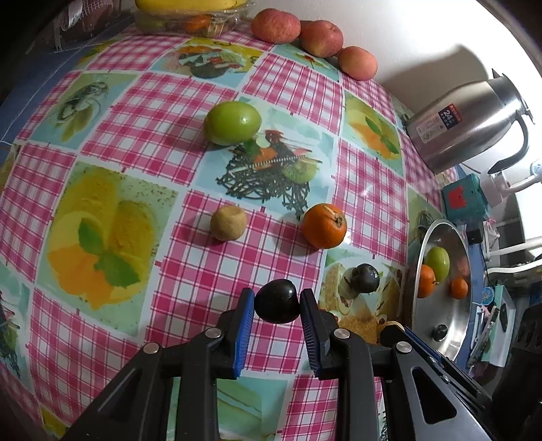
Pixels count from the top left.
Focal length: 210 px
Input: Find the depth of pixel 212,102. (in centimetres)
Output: 16.8
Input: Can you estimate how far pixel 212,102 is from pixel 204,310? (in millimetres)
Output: 189
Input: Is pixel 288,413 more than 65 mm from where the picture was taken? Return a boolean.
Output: true
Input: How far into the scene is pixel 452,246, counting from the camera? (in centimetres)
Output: 25.0
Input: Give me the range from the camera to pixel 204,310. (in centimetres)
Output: 13.6
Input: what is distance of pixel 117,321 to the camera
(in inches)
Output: 4.3
